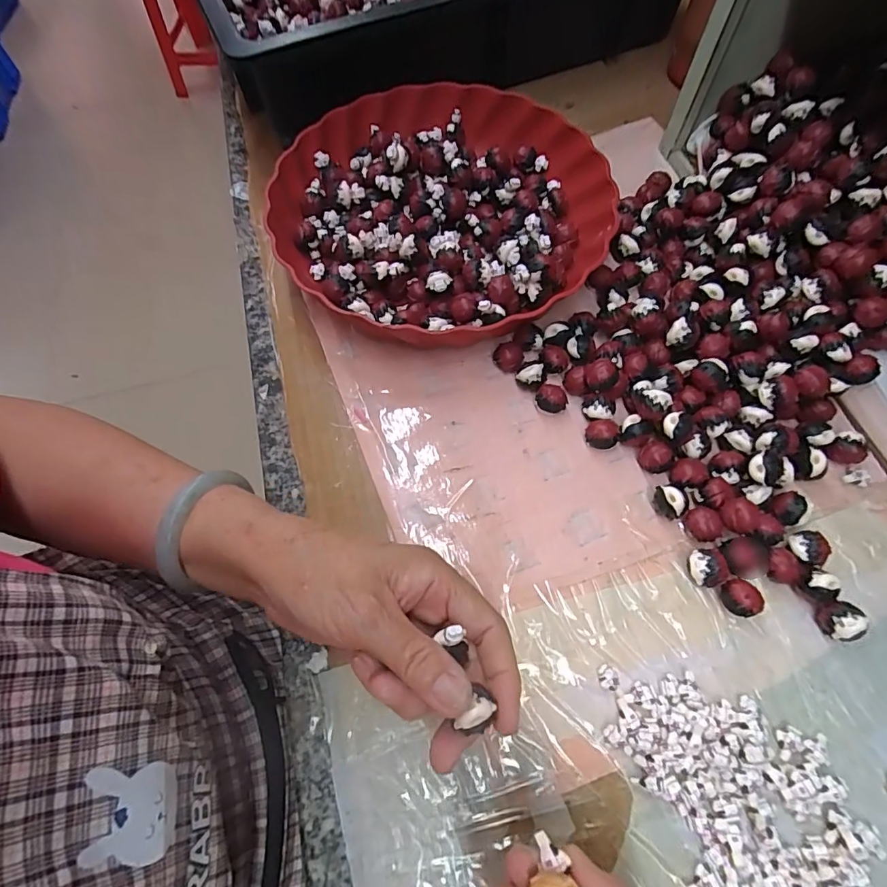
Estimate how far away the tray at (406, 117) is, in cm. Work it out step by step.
Edge pixels: (266, 221), (618, 221)
Real size ≈ 26.3 cm
Size in the image = 618 − 266 = 352 px
Focal length ≈ 490 px
Distance = focal length × real size ÷ size in the image = 490 × 26.3 ÷ 352 = 36.6 cm
